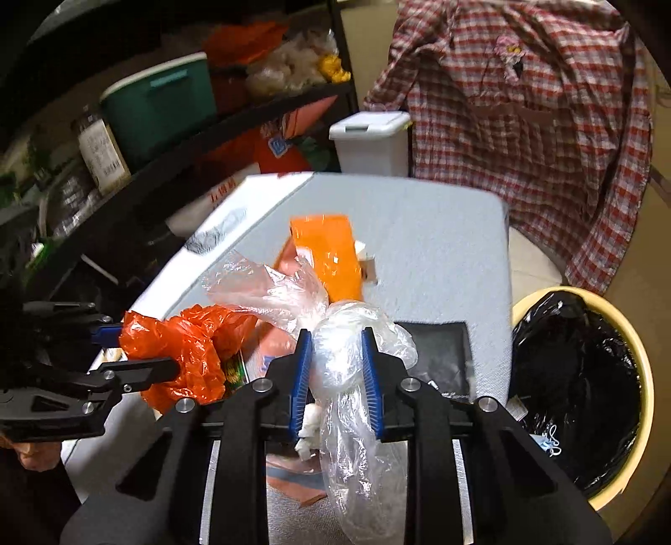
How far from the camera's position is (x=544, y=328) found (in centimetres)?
18.4

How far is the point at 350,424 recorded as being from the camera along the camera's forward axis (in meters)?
0.102

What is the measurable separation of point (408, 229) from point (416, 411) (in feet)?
0.908

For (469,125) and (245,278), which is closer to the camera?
(245,278)

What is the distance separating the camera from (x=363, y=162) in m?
0.682

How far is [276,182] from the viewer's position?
48.0 centimetres

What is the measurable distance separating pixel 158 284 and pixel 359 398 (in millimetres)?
365

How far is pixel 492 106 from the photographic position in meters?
0.519

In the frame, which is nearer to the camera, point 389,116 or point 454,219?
point 454,219

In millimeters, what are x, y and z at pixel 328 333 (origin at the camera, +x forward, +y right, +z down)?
(122, -3, 28)

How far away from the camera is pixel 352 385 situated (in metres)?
0.112

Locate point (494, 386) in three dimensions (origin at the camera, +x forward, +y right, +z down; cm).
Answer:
(16.3, 12.7, 8.9)

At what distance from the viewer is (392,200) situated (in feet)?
1.219

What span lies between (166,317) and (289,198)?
27.8cm

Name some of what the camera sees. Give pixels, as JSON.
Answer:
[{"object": "yellow bin", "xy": [638, 377]}]

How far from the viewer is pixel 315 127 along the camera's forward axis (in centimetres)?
77.0

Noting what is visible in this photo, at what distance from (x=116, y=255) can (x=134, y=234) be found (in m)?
0.068
